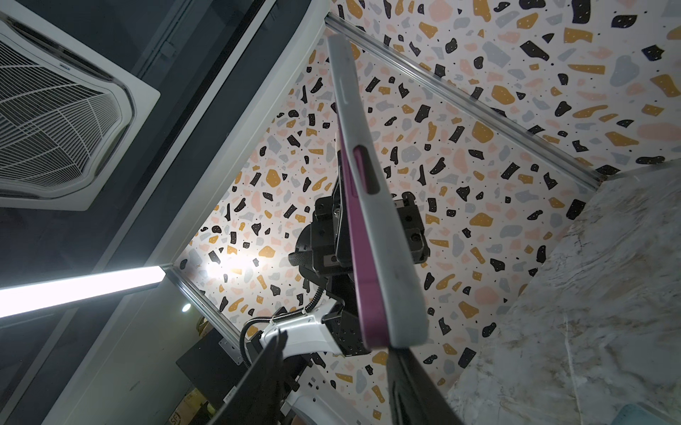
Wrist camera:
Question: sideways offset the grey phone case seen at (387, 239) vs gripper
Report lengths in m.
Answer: right 0.018

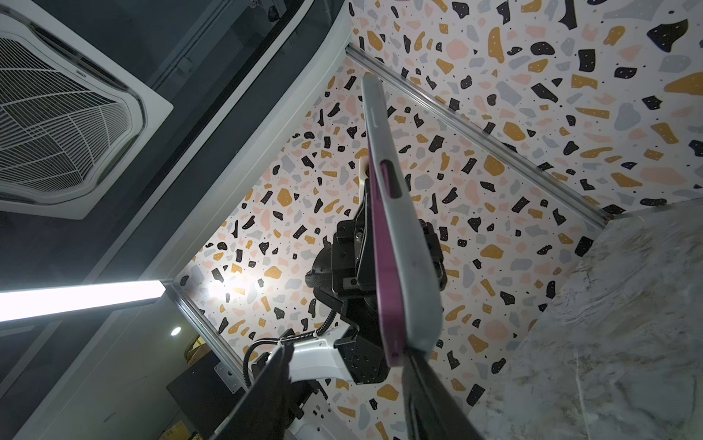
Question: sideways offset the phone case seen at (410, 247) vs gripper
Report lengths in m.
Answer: right 0.023

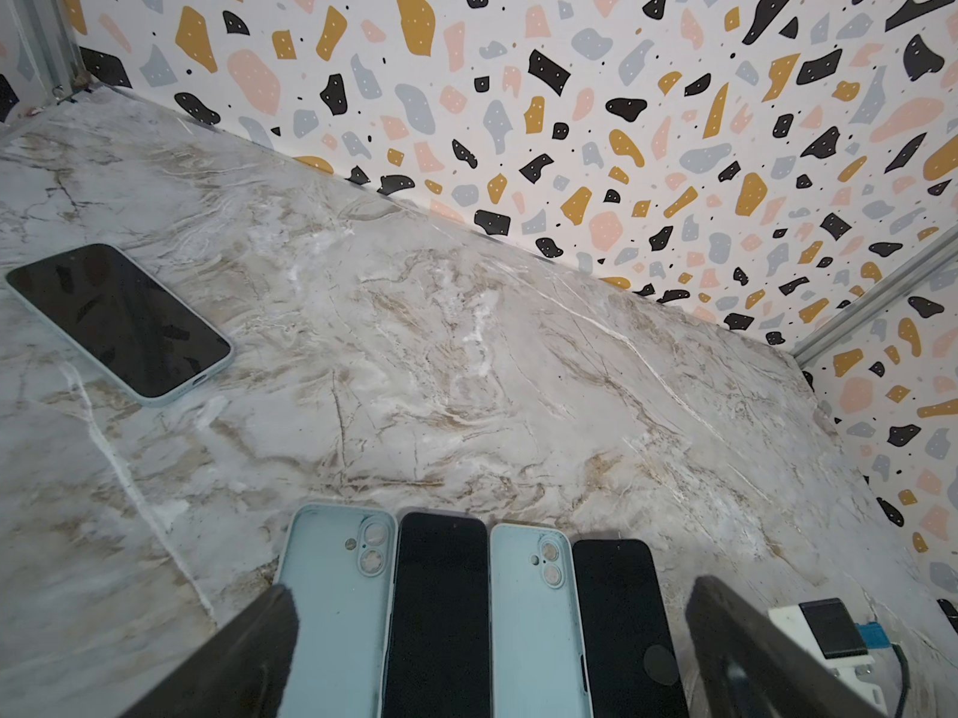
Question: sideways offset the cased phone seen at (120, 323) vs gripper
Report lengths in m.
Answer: left 0.281

